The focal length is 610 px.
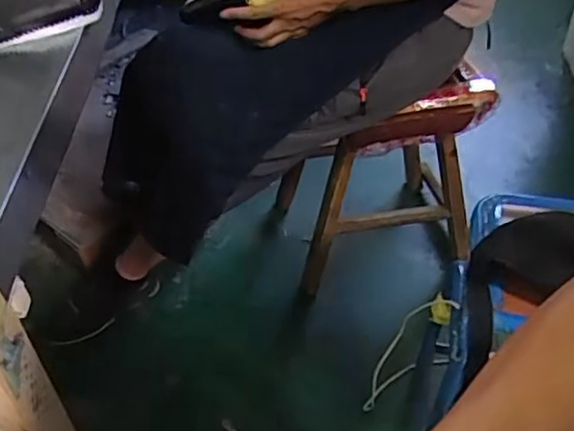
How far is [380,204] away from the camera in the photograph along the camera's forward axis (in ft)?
5.506

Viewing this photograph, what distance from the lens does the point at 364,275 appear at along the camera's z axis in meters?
1.289

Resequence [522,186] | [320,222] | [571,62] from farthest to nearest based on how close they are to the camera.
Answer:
[571,62] > [522,186] > [320,222]

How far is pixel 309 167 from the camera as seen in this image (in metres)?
1.438

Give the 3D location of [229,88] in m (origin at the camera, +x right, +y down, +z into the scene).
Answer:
(-0.093, -0.201, 0.966)

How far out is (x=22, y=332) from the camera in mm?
782

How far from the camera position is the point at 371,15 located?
96.4cm

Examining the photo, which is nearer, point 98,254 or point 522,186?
point 98,254

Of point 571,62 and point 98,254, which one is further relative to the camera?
point 571,62

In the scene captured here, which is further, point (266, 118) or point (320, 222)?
point (320, 222)

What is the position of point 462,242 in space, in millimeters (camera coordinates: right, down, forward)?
(341, 54, 1249)

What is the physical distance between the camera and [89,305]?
1.283 metres

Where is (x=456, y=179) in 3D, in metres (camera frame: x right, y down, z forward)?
(0.316, -0.067, 1.198)

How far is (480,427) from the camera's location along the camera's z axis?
0.393 metres

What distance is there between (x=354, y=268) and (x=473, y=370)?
0.577m

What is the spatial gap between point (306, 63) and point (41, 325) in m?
0.781

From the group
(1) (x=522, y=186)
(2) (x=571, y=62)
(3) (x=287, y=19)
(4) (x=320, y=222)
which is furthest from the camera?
(2) (x=571, y=62)

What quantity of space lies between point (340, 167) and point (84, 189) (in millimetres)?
698

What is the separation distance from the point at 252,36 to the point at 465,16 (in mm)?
349

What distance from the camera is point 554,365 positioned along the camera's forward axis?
396 mm

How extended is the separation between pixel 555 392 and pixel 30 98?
668 mm

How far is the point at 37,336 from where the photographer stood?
124.2 cm

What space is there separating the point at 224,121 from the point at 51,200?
0.624 metres
